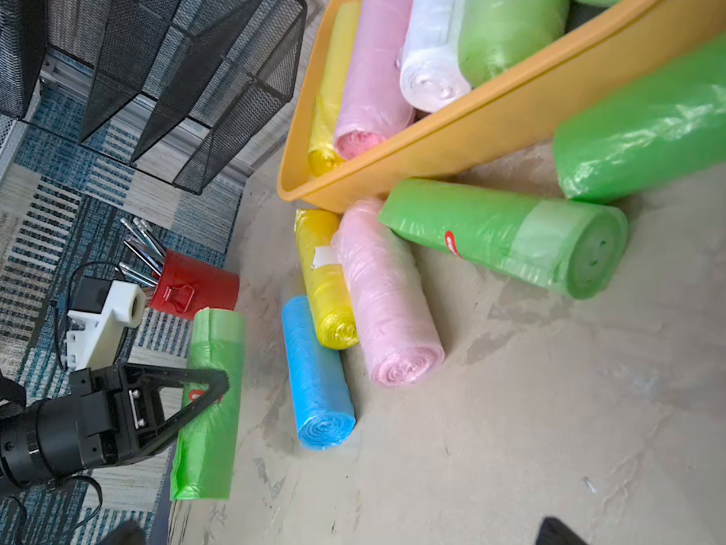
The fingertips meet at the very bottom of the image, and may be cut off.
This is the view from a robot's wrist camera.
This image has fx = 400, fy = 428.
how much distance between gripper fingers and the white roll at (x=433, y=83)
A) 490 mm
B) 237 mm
B
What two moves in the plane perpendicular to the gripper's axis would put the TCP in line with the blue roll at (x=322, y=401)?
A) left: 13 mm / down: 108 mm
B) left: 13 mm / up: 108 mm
A
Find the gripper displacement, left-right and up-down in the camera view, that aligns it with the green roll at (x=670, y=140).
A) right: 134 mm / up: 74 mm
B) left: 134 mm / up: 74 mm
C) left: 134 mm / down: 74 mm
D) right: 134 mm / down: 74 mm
A
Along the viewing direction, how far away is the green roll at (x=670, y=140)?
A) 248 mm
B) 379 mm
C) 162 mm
C
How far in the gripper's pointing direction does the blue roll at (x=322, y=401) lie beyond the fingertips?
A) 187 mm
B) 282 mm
A
